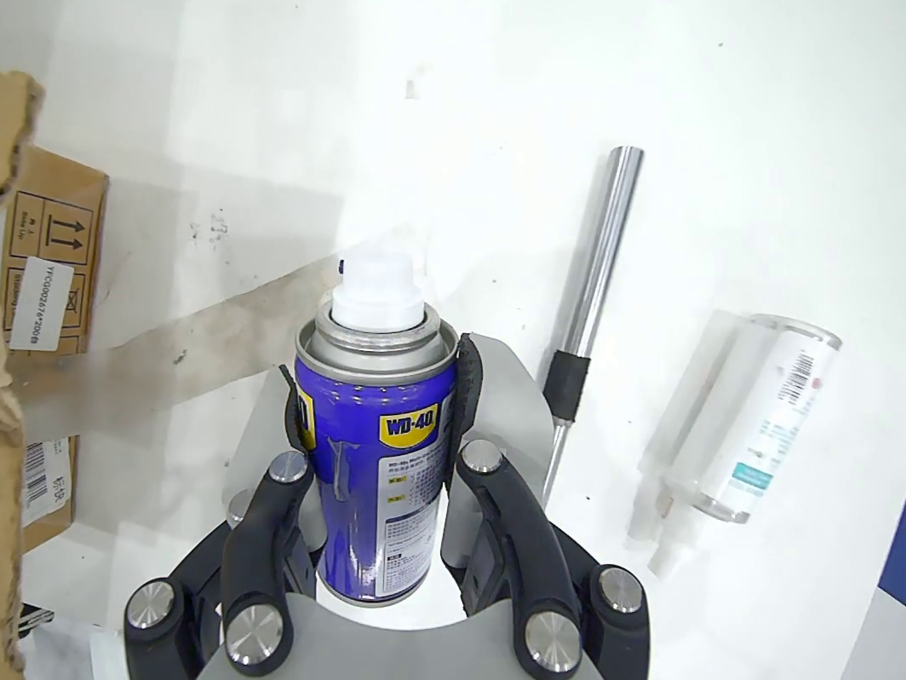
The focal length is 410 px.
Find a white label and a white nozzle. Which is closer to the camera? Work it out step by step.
White label: at (46, 282), depth ≈ 21.7 cm
White nozzle: at (375, 297), depth ≈ 8.4 cm
Compare the depths: 8.4 < 21.7
Closer to the camera: white nozzle
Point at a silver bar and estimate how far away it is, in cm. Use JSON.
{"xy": [625, 160], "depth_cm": 19.3}
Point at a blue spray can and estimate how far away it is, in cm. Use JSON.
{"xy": [375, 372], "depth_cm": 8.4}
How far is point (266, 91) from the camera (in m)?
0.223
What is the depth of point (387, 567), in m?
0.108
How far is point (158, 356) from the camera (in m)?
0.250
